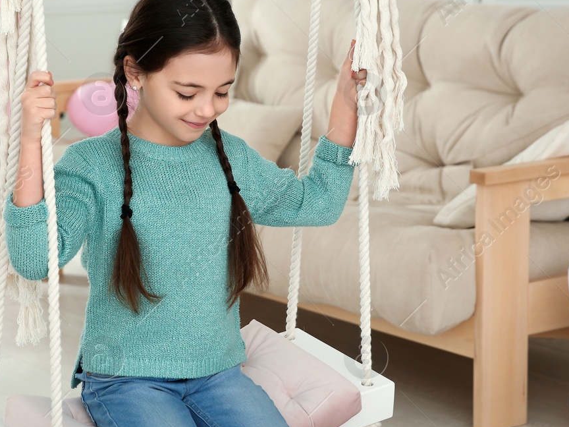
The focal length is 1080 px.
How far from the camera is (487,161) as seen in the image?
8.56 ft

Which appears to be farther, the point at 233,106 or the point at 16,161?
the point at 233,106

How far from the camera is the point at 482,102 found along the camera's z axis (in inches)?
114

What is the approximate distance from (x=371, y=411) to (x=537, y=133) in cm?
130

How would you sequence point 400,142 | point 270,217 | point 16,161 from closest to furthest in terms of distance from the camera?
point 16,161 → point 270,217 → point 400,142

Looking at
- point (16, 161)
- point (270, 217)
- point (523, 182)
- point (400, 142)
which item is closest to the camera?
point (16, 161)

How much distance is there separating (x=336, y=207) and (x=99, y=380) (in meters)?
0.42

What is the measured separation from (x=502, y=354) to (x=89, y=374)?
1178 millimetres

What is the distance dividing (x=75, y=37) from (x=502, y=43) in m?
2.56

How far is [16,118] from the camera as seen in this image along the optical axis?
1.28 m

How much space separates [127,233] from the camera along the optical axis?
1362 mm

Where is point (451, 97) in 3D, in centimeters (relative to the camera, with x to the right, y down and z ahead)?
(45, -31, 295)

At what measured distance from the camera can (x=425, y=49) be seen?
3.05 m

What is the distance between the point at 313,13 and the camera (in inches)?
61.3

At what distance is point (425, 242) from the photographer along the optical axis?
2307 millimetres

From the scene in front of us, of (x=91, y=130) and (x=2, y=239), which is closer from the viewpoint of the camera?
(x=2, y=239)

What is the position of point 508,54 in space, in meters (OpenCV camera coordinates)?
(0.58, -0.41, 2.85)

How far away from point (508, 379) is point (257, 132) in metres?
1.14

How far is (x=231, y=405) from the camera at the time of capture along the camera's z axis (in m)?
1.39

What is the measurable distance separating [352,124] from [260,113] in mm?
1707

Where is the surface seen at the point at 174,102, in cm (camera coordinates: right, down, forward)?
(-14, -14, 137)

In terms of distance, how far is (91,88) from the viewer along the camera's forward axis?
337cm

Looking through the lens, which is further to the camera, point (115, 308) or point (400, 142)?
point (400, 142)
